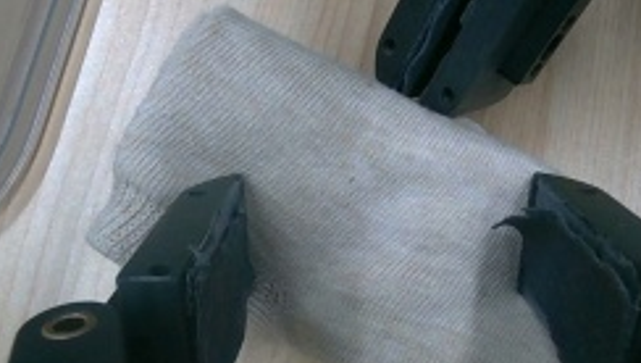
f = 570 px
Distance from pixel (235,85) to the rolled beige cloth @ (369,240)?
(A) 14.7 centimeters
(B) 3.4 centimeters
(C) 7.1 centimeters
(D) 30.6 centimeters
B
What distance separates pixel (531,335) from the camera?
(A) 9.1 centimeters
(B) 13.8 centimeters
A
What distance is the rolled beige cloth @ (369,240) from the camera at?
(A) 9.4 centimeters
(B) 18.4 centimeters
A
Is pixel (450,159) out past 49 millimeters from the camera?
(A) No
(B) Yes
B
